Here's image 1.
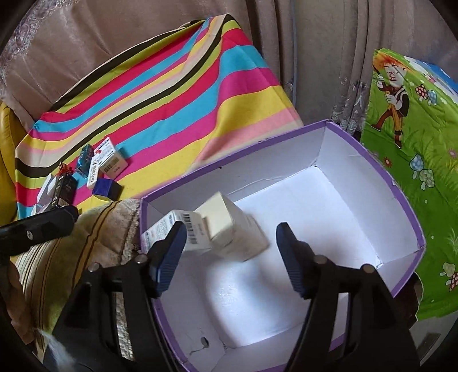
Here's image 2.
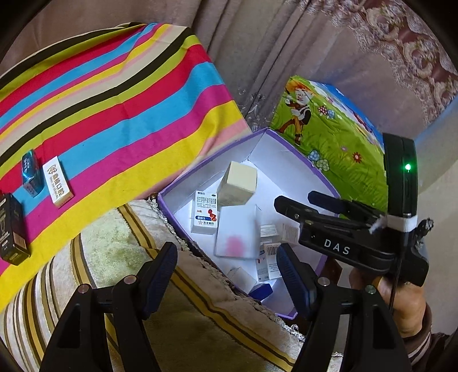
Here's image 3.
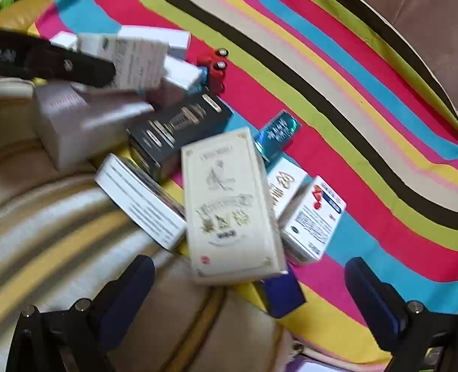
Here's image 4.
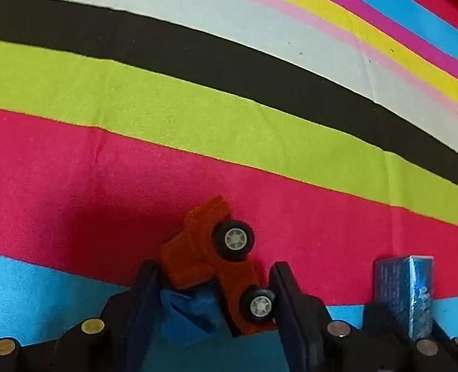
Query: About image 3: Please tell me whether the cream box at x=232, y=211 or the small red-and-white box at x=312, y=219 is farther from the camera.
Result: The small red-and-white box.
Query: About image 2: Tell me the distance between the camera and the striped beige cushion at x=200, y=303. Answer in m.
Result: I'd estimate 0.107 metres.
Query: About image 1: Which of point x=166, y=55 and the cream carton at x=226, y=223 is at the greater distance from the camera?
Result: The more distant is point x=166, y=55.
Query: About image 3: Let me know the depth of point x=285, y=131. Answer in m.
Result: Roughly 0.212 metres.
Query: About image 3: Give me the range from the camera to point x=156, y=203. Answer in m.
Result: Depth: 0.143 metres.
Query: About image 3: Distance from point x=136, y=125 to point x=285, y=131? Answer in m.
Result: Straight line: 0.134 metres.
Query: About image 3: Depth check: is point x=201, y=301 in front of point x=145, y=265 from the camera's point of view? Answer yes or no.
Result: no
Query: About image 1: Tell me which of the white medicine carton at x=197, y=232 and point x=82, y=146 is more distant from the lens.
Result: The more distant is point x=82, y=146.
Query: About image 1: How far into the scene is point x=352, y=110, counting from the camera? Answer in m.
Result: The camera is 0.755 metres from point x=352, y=110.
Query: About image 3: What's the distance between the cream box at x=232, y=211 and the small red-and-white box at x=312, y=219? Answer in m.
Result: It comes to 0.080 metres.
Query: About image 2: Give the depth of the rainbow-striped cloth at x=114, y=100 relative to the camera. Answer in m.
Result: That's 0.276 metres.
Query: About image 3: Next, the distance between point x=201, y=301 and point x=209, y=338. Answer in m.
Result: 0.025 metres
